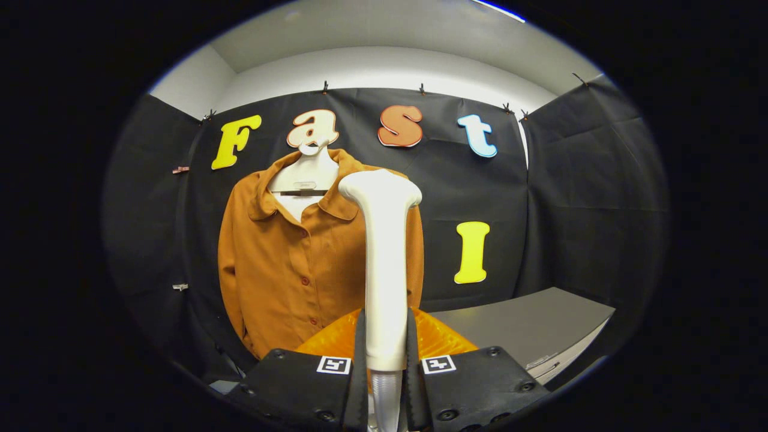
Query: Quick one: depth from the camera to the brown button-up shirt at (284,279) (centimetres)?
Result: The camera is 30.2 cm from the brown button-up shirt at (284,279).
